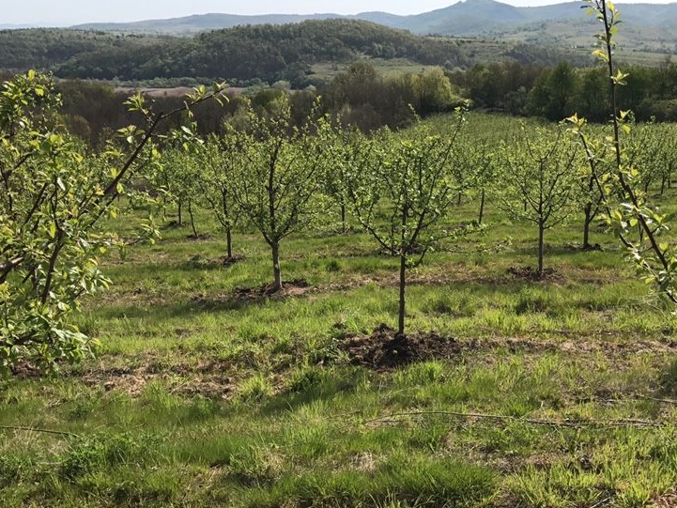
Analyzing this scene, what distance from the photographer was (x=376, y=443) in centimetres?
632

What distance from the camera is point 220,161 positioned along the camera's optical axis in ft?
65.3

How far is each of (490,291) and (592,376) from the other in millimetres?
5920

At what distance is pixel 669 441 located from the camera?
5.57m

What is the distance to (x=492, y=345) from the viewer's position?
9.92 m

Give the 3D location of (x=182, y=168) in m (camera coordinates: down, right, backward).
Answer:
(-4.58, -8.27, -29.02)

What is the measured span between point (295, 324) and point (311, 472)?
6.53 meters

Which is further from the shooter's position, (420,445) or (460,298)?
(460,298)

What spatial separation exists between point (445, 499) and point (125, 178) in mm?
4573

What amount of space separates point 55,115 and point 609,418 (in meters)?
10.7

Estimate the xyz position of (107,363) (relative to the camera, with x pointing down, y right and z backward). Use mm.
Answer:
(2159, -4506, -10797)

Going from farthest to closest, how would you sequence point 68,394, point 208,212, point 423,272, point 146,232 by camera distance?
point 208,212, point 423,272, point 68,394, point 146,232

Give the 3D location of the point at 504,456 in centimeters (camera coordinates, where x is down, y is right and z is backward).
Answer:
(230, 188, -583)

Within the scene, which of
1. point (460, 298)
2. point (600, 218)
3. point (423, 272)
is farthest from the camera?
point (423, 272)

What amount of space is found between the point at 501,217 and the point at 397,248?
701 inches

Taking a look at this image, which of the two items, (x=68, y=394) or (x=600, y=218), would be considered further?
(x=68, y=394)

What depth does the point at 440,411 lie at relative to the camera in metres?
7.16

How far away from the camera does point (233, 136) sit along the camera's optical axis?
18875 mm

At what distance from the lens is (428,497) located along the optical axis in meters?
5.12

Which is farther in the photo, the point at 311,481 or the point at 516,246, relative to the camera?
the point at 516,246

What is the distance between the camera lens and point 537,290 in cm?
1330

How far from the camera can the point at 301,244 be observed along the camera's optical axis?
884 inches

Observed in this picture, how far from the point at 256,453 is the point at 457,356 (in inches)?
178
